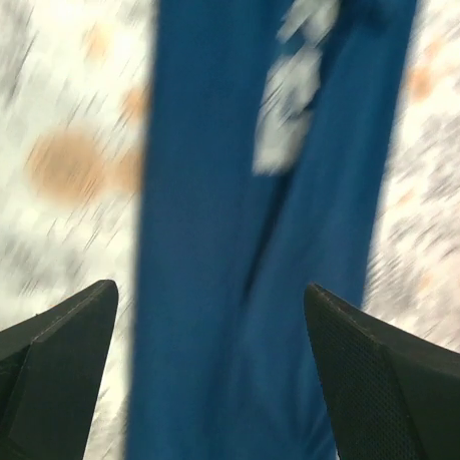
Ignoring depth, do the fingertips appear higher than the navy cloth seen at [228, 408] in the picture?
yes
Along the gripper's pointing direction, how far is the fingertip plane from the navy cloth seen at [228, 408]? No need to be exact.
0.01 m
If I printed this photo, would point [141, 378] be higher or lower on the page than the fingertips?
lower
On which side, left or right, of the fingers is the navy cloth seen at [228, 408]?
right
